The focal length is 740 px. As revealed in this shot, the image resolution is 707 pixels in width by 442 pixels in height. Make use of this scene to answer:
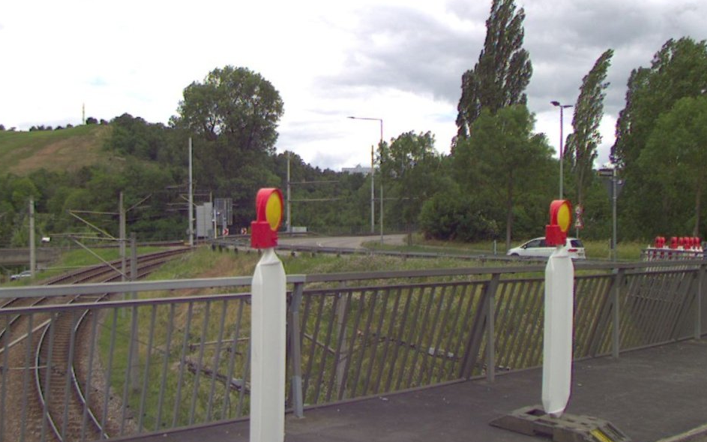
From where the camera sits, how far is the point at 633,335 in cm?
906

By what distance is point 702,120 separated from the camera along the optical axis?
4250 cm

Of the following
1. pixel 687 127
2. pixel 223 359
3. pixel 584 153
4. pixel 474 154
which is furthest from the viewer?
pixel 584 153

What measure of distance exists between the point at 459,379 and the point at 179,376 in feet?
39.3

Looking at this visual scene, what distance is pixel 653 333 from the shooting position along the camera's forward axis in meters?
9.50

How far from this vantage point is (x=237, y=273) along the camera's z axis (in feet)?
123

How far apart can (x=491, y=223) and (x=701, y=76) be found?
74.9 ft

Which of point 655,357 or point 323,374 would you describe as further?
point 323,374

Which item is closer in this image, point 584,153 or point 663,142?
point 663,142

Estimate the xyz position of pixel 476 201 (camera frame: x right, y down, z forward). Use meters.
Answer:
(10.53, -1.62, 67.23)

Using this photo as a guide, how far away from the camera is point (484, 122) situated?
5102cm

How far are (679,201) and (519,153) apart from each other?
31.5 meters

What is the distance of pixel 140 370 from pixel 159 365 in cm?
98

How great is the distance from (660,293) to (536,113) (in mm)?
44268

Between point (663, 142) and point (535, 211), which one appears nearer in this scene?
point (663, 142)

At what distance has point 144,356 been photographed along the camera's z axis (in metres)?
30.7

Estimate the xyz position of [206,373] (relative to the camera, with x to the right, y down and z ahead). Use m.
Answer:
(-5.50, 5.49, 27.28)

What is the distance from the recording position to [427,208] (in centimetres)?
7079

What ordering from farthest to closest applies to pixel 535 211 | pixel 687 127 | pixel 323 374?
pixel 535 211 → pixel 687 127 → pixel 323 374

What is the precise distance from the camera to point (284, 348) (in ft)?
87.1

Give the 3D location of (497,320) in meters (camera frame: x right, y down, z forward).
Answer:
(1.23, 0.84, 6.70)

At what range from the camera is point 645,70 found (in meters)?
81.4

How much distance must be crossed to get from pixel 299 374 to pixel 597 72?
5459cm
